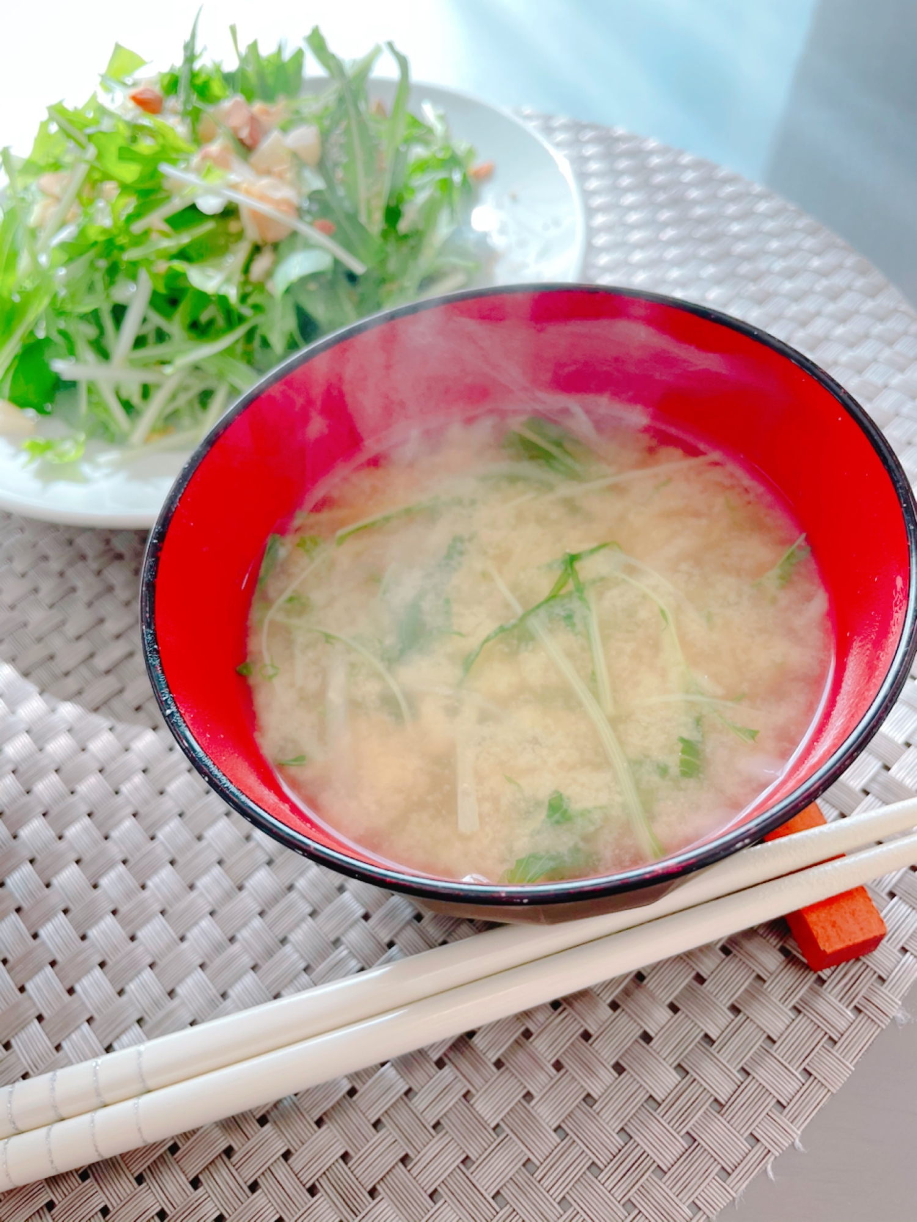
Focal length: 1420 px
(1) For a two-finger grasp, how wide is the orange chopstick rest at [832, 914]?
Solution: roughly 0.5 inches
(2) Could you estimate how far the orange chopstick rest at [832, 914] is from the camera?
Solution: roughly 8.0 inches
